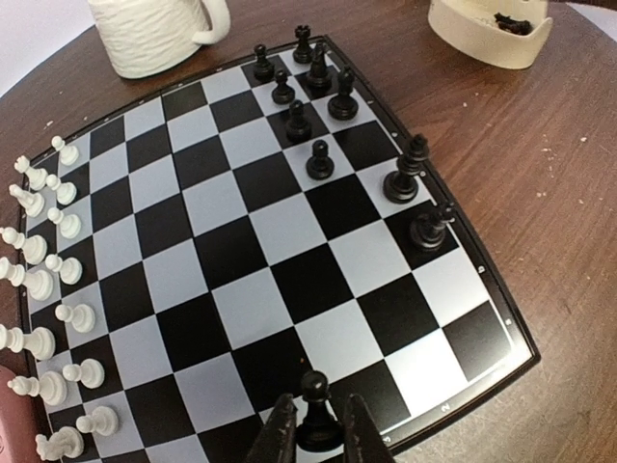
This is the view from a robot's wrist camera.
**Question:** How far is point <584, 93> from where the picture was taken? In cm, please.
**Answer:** 24 cm

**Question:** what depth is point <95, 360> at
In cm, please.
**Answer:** 14 cm

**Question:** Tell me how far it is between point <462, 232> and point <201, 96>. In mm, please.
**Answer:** 194 mm

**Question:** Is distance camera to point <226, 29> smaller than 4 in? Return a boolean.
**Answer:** false

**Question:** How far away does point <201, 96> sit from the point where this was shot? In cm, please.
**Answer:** 21 cm

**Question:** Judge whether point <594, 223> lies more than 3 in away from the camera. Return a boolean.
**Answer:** true

